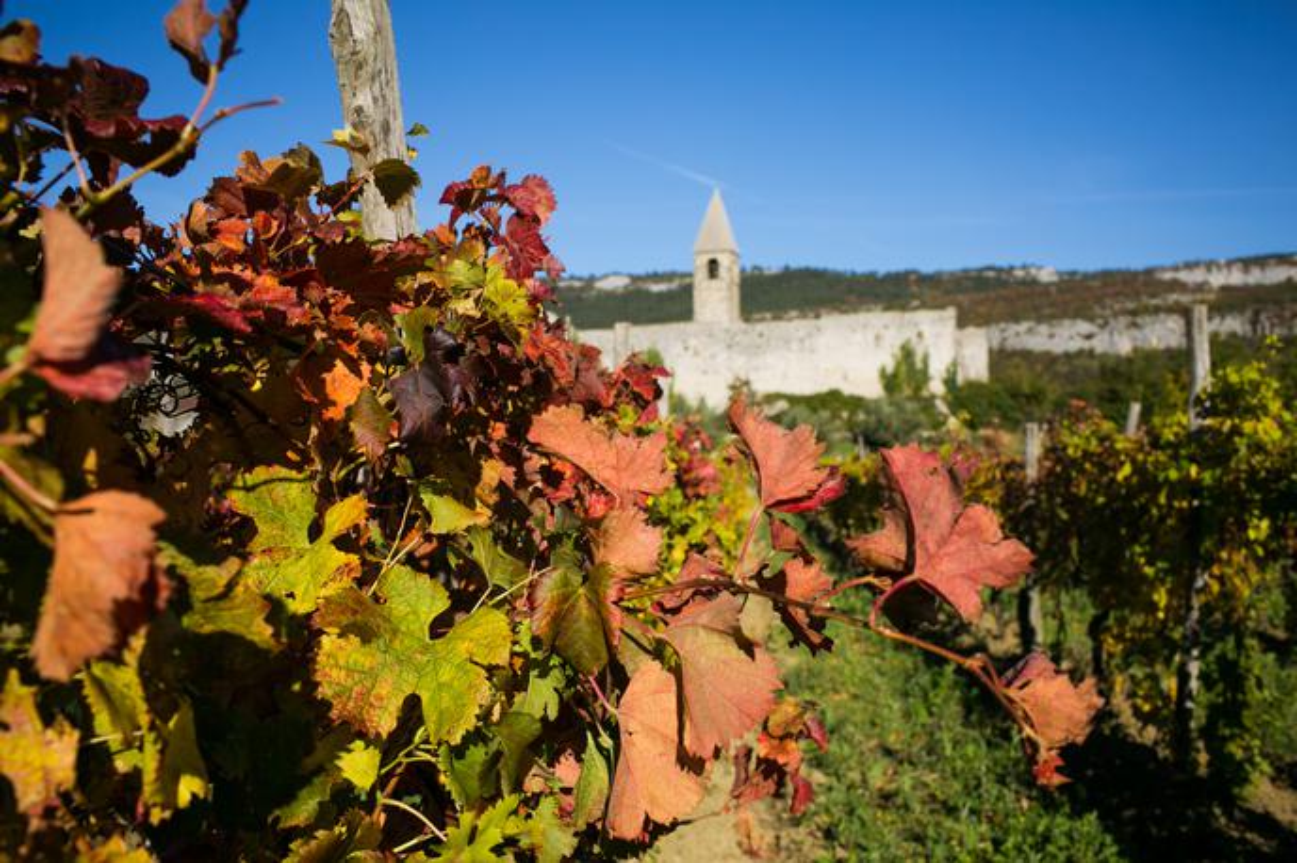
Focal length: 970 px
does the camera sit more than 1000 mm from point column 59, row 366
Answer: Yes.
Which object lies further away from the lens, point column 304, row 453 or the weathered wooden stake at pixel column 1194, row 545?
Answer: Probably the weathered wooden stake at pixel column 1194, row 545.
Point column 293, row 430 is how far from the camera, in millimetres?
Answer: I'd estimate 2013 mm.
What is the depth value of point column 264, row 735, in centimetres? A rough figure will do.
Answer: Approximately 192 cm.
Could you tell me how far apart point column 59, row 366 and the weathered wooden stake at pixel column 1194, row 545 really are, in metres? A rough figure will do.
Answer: About 4.11 m.
